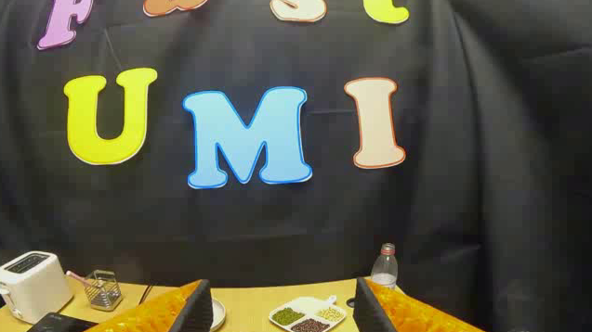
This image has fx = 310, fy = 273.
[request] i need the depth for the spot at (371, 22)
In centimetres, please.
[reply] Approx. 89.9 centimetres
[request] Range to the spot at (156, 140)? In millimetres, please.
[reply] Approx. 794 millimetres
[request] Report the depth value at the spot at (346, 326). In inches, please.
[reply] Approx. 23.6 inches
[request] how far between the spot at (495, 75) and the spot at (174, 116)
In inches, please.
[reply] Approx. 39.9 inches
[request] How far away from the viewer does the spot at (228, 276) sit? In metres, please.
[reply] Approx. 0.829 metres
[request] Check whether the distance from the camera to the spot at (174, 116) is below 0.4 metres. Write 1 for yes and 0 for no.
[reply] 0
